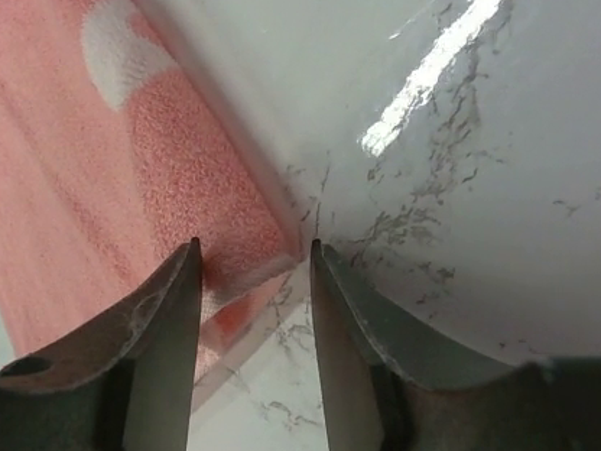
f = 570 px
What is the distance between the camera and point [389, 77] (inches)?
Roughly 5 inches
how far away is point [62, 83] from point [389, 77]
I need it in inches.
Roughly 5 inches
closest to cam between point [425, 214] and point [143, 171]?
Point [425, 214]
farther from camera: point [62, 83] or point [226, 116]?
Point [62, 83]
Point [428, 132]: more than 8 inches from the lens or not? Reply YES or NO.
NO
